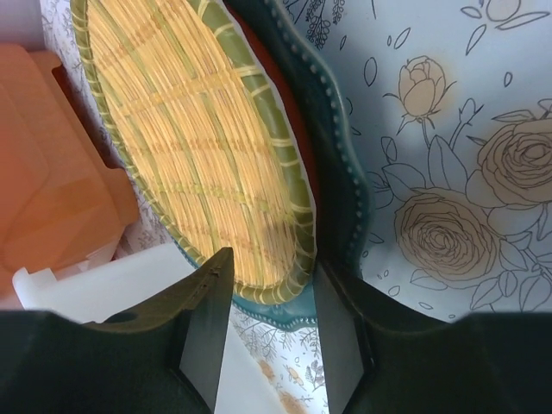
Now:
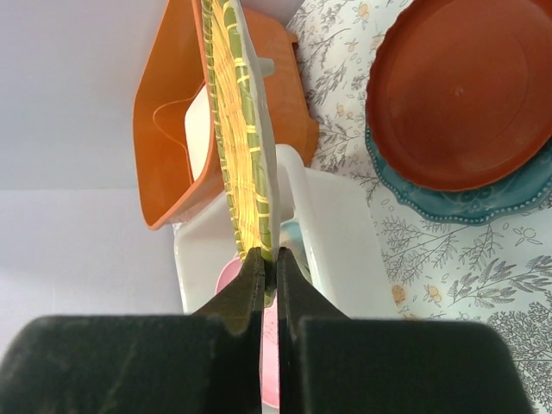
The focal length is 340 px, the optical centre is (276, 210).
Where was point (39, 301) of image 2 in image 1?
out of view
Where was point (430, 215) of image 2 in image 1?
[242, 308]
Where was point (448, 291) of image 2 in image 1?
[306, 376]
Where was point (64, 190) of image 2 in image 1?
out of view
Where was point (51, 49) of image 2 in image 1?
out of view
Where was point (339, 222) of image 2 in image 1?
hidden
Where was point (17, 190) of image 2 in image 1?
out of view
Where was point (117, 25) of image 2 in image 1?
out of view
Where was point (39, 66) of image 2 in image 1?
out of view
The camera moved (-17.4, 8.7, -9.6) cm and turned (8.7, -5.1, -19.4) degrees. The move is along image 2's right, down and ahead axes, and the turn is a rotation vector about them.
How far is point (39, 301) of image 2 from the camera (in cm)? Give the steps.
Match in image 1: out of view, so can't triangulate
Estimated depth ≈ 85.3 cm
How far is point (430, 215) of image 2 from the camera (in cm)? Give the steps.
Match in image 1: (242, 308)
Lens distortion: small
Without the rotation = (242, 308) rotated by (-8.7, 5.1, 19.4) degrees = (230, 352)
Shift in x = 230 − 430 = -200 px
Pixels from centre = 230 − 276 = -46 px
Depth = (focal length × move right − pixels from centre × move ahead) ÷ shift = (340 × (-17.4) − (-46) × (-9.6)) ÷ (-200) = (-5916 − 441.6) ÷ (-200) = -6357.6 ÷ (-200) = 31.8 cm
